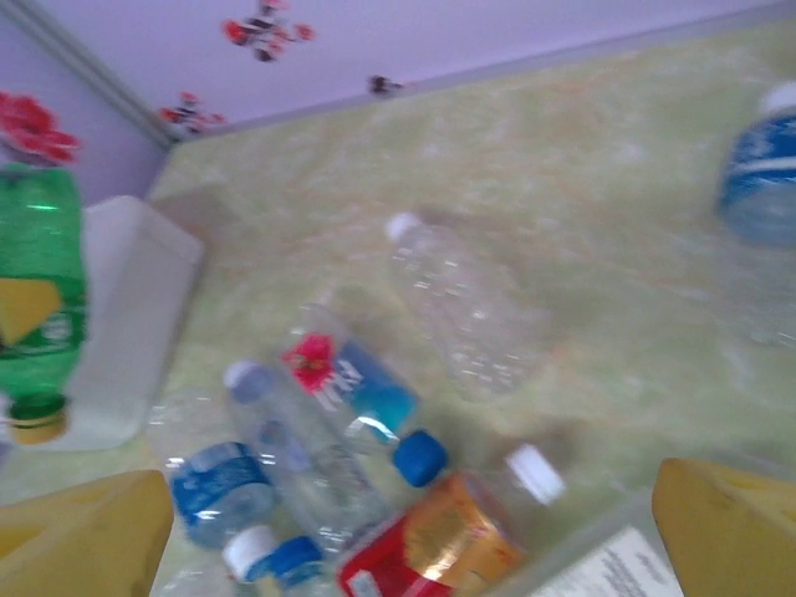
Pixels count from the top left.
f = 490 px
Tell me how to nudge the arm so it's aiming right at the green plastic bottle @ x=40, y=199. 7.5 inches left / 0.6 inches up
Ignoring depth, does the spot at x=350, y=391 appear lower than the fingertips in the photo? no
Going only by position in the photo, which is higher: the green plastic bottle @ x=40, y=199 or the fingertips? the green plastic bottle @ x=40, y=199
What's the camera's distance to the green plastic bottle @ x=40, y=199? about 9.8 inches
